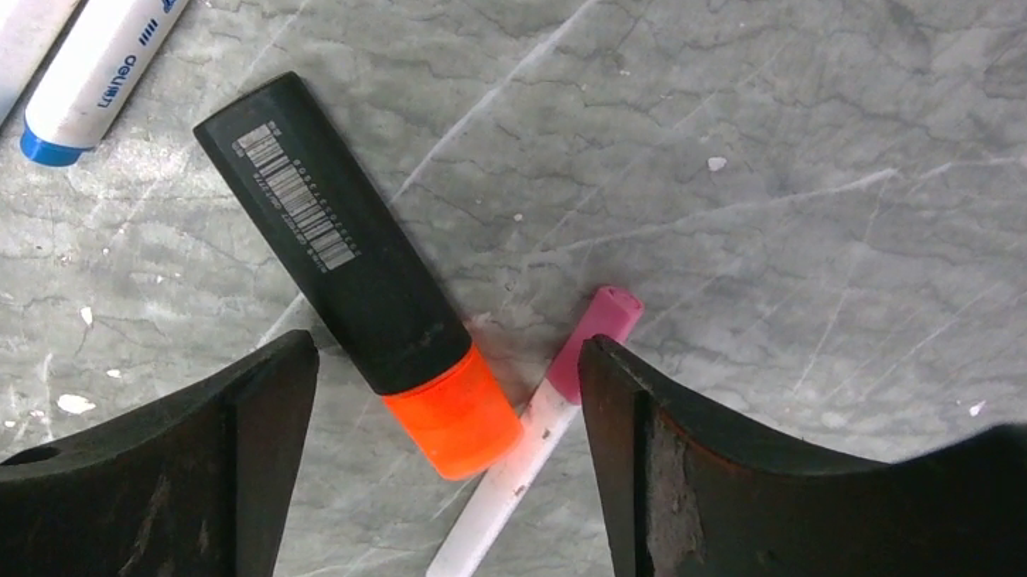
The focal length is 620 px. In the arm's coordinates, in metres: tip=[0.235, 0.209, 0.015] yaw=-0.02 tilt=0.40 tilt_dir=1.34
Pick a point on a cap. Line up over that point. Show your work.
Cap: pixel (456, 415)
Spot straight below the gripper: (445, 351)
Error right in the picture ≈ 0.002 m
Error up in the picture ≈ -0.015 m
Picture right, in the arm's axes = (cos(yaw), sin(yaw)) = (cos(-0.02), sin(-0.02)) = (1.000, -0.020)
Picture up, in the arm's axes = (-sin(yaw), cos(yaw)) = (0.020, 1.000)
Move = error right × picture right + error up × picture up = 0.002 × (1.000, -0.020) + (-0.015) × (0.020, 1.000) = (0.002, -0.015) m
Target = tip + move = (0.235, 0.209) + (0.002, -0.015) = (0.237, 0.194) m
Distance to move = √(0.002² + (-0.015)²) = 0.015 m
Lined up already (within 0.02 m)? 0.015 < 0.02, so yes
